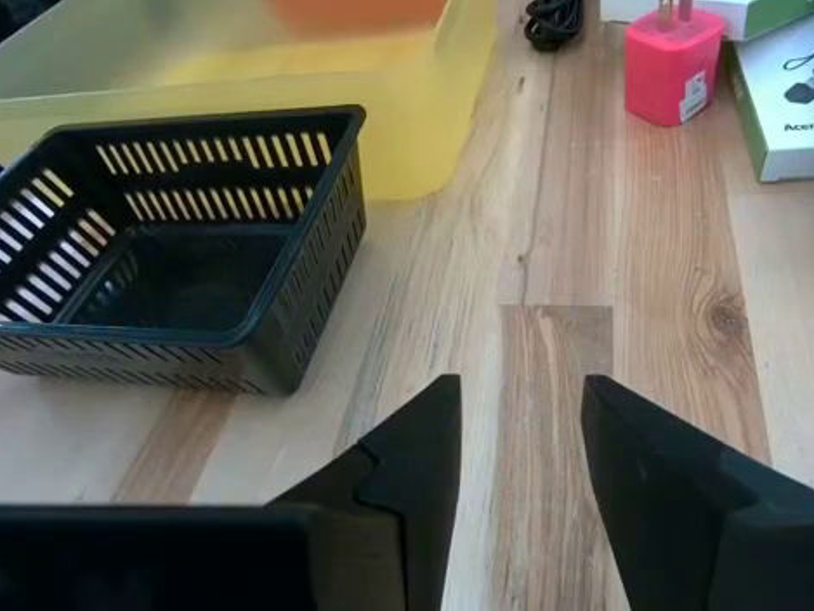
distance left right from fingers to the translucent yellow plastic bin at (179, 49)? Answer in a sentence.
The side offset from the fingertips to the translucent yellow plastic bin works out to 221 millimeters left.
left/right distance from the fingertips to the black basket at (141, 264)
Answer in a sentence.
The side-to-side move that centers the gripper on the black basket at (141, 264) is 164 millimeters left.
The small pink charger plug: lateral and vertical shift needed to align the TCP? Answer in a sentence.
To line the gripper up with the small pink charger plug, it should move 73 millimeters right and 80 millimeters up.
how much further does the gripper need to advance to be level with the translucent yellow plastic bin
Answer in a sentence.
The translucent yellow plastic bin lies ahead of the gripper tips, along the gripper axis, by 337 millimeters.
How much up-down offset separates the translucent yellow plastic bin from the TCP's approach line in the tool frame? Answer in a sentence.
In the gripper's own frame, the translucent yellow plastic bin's up/down displacement from the approach line is 90 millimeters up.
